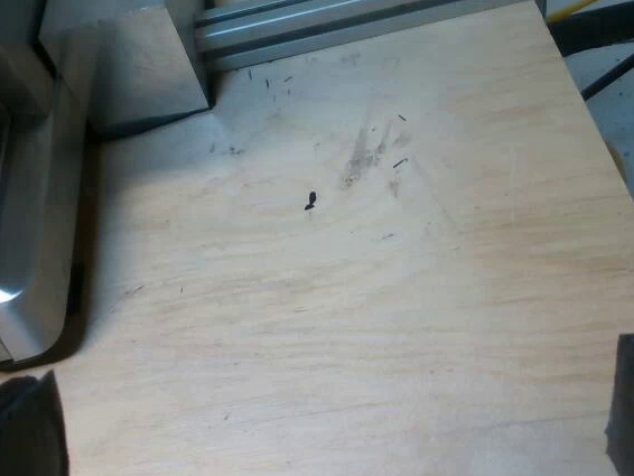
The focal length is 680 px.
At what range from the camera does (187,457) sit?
0.310m

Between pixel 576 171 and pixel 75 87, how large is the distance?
0.295 meters

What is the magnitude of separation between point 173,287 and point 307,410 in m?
0.108

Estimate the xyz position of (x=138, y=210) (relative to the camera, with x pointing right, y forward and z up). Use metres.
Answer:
(-0.107, 0.412, 0.017)

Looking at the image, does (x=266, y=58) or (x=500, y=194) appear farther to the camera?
(x=266, y=58)

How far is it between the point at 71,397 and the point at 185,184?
0.464 feet

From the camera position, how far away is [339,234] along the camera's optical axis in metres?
0.370

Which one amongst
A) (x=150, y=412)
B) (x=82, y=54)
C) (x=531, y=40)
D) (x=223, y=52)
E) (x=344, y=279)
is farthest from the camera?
(x=223, y=52)

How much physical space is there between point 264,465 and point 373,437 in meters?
0.049

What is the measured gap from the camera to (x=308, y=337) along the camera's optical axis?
0.335m

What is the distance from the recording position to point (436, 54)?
0.443 meters

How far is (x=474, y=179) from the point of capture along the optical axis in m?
0.375

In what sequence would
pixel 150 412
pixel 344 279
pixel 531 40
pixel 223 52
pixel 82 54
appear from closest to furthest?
pixel 150 412 → pixel 344 279 → pixel 82 54 → pixel 531 40 → pixel 223 52

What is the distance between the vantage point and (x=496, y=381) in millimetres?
302

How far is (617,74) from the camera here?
101.0 centimetres

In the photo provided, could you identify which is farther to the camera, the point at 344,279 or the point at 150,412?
the point at 344,279

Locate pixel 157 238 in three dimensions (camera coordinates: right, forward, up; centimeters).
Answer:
(-9.2, 39.5, 0.0)

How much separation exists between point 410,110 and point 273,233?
11.6 cm

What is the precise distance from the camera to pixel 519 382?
300mm

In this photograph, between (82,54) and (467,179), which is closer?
(467,179)

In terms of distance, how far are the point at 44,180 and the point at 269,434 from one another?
7.07 inches

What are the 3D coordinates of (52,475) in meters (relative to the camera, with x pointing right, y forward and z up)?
(-0.037, 0.096, -0.033)

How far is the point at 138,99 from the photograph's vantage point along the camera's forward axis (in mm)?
437
